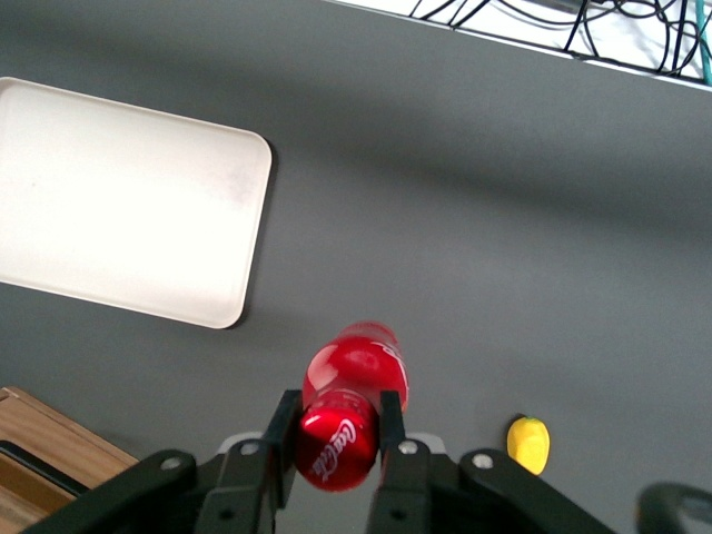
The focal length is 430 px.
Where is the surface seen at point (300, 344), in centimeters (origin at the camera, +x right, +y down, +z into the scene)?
(-8.3, 10.5, 58.8)

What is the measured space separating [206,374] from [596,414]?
1.808 ft

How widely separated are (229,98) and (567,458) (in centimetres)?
68.2

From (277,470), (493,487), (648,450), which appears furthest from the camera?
(648,450)

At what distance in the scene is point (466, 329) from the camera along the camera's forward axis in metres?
0.588

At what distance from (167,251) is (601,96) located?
24.08 inches

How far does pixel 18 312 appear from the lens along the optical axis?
0.580 metres

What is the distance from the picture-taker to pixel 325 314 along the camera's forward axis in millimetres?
584

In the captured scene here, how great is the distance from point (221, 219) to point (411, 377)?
1.098ft

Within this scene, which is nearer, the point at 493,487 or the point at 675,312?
the point at 493,487

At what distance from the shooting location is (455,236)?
575mm

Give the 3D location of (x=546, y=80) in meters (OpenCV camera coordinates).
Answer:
(0.243, -0.245, 0.557)

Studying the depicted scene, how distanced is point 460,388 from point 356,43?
18.97 inches

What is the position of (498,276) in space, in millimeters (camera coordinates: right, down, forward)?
(187, 12, 581)

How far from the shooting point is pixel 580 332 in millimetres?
590

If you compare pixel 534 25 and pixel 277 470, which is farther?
pixel 534 25

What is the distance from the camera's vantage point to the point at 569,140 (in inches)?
22.23

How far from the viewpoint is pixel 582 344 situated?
0.592 meters

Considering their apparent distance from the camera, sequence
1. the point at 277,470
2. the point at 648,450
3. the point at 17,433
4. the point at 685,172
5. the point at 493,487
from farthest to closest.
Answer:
the point at 648,450
the point at 685,172
the point at 17,433
the point at 277,470
the point at 493,487

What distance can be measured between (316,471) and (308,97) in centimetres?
51.5

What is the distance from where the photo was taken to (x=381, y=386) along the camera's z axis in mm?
178

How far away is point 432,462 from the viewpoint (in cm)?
10.3

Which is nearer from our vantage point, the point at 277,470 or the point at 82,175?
the point at 277,470
